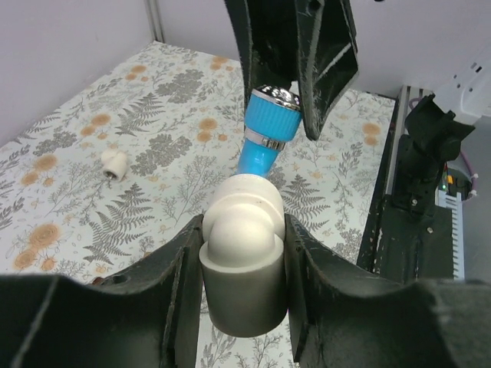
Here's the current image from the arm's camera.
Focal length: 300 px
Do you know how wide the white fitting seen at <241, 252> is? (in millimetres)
32 millimetres.

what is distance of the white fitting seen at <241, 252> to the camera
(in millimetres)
107 millimetres.

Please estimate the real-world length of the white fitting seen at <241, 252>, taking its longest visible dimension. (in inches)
2.7 inches.

